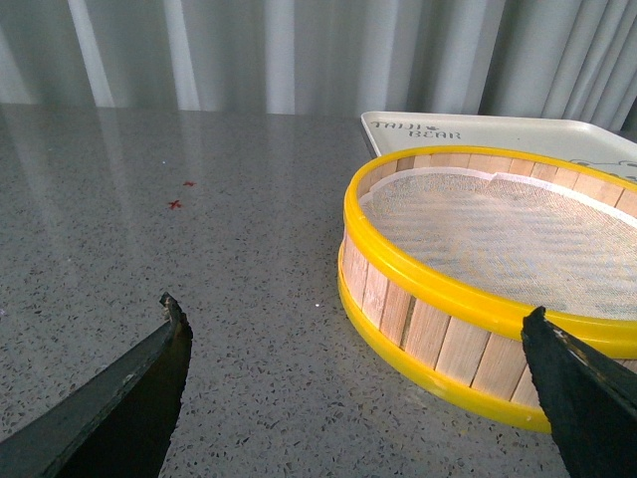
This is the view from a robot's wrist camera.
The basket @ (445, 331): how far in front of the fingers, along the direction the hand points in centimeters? Roughly 6.2 cm.
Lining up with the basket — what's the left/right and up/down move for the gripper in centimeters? Right: 5.0 cm and down: 5.7 cm.
